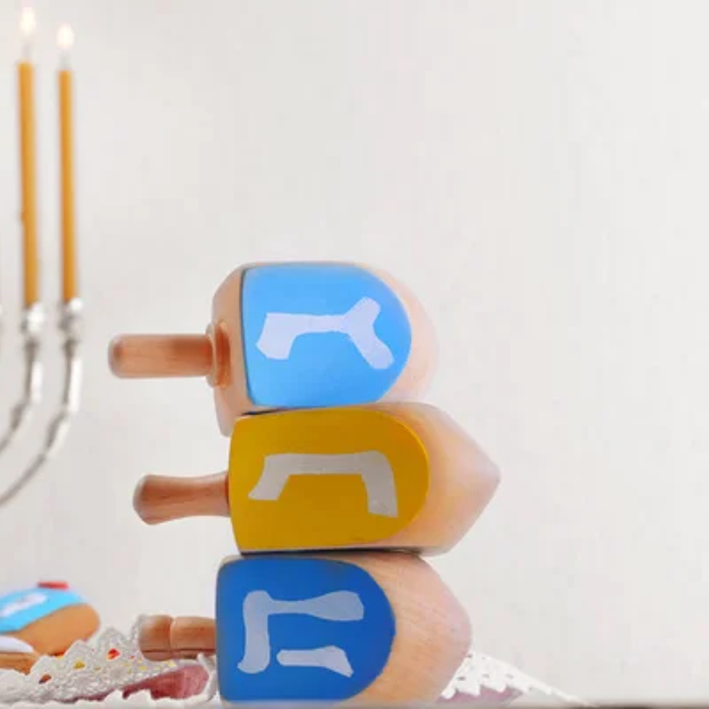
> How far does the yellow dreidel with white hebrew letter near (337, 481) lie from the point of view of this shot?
16.2 inches.
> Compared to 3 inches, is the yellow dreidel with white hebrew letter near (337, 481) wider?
No.
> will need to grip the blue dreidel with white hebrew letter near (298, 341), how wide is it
1.3 inches.
